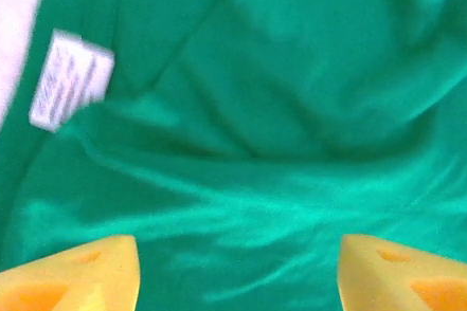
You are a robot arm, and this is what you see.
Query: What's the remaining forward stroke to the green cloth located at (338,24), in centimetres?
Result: around 9.2 centimetres
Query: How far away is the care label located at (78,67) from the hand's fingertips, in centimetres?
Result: around 8.6 centimetres
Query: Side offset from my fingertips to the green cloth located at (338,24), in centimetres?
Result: 4.0 centimetres to the right
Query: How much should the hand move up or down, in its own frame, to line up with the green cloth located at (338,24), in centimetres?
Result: 2.7 centimetres up
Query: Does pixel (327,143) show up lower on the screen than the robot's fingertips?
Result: no
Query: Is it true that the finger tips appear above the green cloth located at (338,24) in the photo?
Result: no
